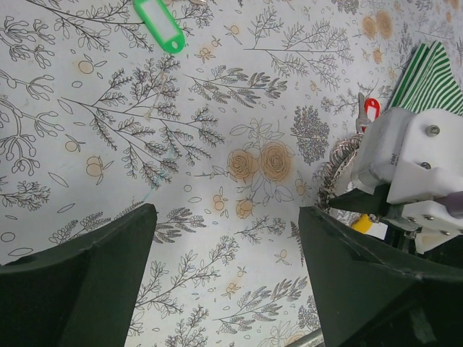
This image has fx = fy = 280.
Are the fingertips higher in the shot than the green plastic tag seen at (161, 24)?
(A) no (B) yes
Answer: (A) no
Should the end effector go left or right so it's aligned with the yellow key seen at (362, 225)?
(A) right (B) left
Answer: (A) right
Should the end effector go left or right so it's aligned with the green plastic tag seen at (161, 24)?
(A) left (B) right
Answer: (A) left
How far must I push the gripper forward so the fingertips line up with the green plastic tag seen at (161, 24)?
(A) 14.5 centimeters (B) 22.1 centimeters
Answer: (A) 14.5 centimeters
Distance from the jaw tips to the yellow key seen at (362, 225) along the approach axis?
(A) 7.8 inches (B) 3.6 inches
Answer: (B) 3.6 inches
